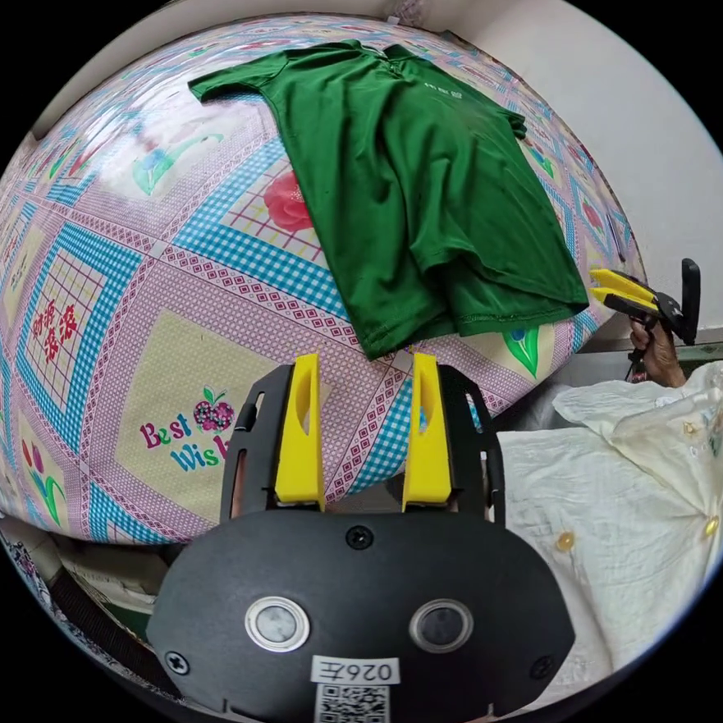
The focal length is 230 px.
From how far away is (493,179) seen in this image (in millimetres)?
248

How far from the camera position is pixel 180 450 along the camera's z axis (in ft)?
0.547

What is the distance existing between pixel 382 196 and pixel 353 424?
23.7 cm

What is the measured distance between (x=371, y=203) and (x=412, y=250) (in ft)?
0.218

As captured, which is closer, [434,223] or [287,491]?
[287,491]

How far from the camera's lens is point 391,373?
220 mm

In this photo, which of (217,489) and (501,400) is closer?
(217,489)

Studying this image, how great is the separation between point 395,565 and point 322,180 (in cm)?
27.9

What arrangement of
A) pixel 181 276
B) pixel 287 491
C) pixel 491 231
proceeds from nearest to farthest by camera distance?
pixel 287 491 → pixel 181 276 → pixel 491 231

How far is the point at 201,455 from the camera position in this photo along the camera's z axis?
17.1 centimetres

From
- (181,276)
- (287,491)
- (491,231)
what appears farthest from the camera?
(491,231)

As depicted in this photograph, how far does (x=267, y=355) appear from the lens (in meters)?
0.189

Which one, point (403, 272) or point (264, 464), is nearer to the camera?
point (264, 464)

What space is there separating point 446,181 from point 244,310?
11.03 inches

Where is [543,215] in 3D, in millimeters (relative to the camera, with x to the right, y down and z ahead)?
(315, -254, 275)

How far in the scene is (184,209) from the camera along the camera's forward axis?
168 mm

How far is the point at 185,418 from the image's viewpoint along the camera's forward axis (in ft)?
0.555

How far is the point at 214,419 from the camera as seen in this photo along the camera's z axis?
0.177 metres

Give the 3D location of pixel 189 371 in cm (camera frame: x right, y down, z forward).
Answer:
(-15.1, 0.9, 17.0)

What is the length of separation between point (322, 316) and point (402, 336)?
0.074 metres

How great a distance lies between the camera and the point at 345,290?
202 mm

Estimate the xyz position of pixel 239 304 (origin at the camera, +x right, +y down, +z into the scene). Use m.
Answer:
(-0.107, -0.050, 0.182)

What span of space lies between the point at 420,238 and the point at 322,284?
112 mm
